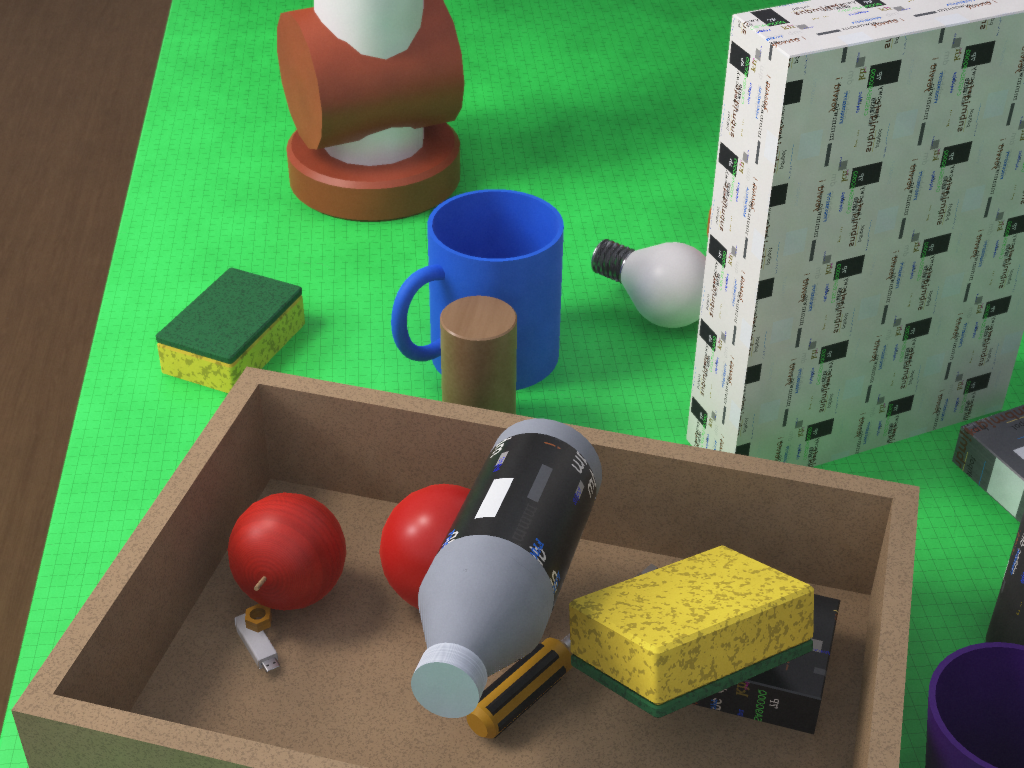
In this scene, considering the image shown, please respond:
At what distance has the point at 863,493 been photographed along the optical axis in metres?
0.76

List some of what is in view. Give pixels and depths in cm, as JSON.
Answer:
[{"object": "nut", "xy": [258, 623], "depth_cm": 76.3}, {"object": "mug", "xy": [503, 280], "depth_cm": 89.3}]

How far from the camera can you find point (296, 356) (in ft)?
3.20

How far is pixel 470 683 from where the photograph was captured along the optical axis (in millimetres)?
610

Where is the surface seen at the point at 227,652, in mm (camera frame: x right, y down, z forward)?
(-149, 141, 766)

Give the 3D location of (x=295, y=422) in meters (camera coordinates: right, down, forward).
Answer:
(-0.125, 0.022, 0.840)

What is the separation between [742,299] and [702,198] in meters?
0.36

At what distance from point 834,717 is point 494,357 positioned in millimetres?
281

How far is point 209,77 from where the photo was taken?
1299 mm

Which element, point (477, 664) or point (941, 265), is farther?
point (941, 265)

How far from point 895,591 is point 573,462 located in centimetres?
16.8

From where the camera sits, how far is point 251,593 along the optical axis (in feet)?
2.50

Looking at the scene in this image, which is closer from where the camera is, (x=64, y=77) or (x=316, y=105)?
(x=316, y=105)

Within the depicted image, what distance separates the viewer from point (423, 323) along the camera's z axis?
1.01m

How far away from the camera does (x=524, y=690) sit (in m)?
0.72

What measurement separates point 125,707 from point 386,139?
1.686ft

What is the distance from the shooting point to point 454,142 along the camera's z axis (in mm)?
1137
